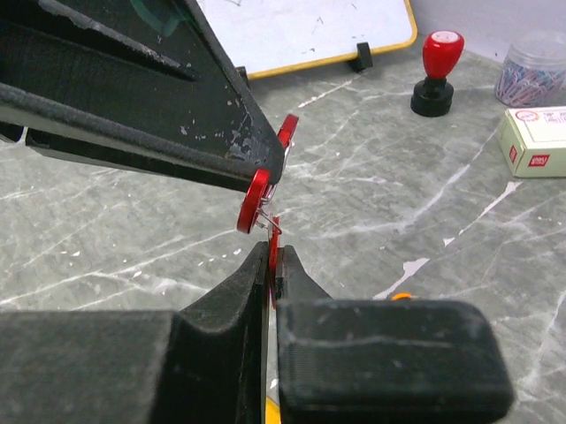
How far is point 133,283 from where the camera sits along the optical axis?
10.84 inches

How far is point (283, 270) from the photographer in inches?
4.25

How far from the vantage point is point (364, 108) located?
15.24 inches

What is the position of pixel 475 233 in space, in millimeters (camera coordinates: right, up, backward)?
(144, -19, -268)

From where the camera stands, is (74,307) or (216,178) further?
(74,307)

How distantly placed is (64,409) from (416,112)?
392mm

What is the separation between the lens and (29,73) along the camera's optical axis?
0.251ft

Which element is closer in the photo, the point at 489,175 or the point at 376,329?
the point at 376,329

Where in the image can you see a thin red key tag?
(273, 231)

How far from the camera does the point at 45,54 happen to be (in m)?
0.078

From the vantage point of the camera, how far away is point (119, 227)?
0.315 meters

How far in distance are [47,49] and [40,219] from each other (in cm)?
32.0

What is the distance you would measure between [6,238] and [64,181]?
0.077 meters

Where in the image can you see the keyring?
(255,200)

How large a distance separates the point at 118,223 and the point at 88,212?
0.039 meters

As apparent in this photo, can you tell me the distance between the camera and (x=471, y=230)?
0.886 feet

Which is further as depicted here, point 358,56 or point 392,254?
point 358,56

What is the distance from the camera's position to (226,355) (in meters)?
0.048

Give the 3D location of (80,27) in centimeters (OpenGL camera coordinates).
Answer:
(-4.8, 4.1, -7.8)
